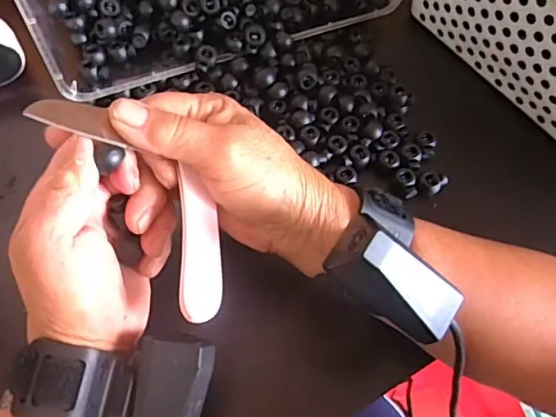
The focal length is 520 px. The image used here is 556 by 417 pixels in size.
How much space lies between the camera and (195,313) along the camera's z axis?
0.256 m

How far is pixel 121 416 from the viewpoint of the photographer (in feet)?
0.819

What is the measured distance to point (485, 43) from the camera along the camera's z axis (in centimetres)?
41.1

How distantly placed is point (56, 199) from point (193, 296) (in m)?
0.080

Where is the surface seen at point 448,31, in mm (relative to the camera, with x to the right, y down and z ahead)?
(146, -151, 441)

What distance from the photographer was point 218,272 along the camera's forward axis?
0.888 ft

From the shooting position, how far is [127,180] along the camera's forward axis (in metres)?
0.267

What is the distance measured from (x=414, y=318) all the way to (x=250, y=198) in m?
0.100

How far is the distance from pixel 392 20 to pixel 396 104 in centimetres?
11.6

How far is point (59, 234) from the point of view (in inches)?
9.43

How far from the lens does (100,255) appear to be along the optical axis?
25.7 cm

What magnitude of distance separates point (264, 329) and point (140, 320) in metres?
0.133

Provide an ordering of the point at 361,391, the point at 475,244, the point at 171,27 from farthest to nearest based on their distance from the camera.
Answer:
the point at 171,27 → the point at 361,391 → the point at 475,244

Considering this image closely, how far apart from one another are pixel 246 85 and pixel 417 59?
166 millimetres

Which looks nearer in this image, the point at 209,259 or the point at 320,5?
the point at 209,259

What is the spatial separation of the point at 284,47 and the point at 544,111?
21.0cm

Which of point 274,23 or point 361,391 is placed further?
point 274,23

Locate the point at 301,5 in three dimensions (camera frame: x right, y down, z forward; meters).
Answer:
(0.020, -0.170, 0.433)

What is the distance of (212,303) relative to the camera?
0.865 feet

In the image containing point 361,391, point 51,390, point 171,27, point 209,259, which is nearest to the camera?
point 51,390

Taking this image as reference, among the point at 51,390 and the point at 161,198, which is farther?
the point at 161,198

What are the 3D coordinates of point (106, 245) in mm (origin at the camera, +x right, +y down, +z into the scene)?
(-87, 19, 263)

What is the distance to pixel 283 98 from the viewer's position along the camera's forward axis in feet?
1.357
